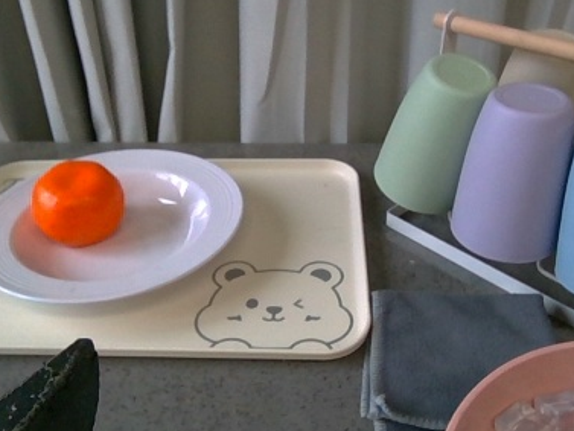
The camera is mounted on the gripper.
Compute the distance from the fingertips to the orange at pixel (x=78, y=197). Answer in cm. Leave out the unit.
43.0
